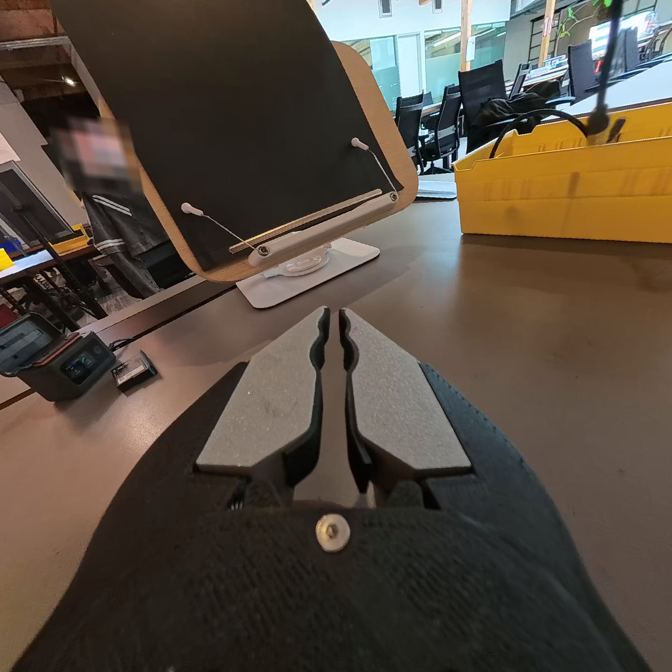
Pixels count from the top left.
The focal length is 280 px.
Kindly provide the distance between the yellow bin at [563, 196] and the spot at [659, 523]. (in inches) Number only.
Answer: 13.3
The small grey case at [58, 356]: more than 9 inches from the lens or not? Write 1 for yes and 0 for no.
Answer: 1
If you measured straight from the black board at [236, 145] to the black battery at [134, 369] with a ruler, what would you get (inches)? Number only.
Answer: 11.2
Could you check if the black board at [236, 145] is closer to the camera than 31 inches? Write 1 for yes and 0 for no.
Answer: 1
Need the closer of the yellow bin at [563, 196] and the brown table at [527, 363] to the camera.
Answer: brown table
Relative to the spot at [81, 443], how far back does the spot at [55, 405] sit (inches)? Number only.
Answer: 2.4
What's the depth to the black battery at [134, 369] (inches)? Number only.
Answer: 13.1
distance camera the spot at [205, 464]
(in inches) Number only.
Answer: 2.6
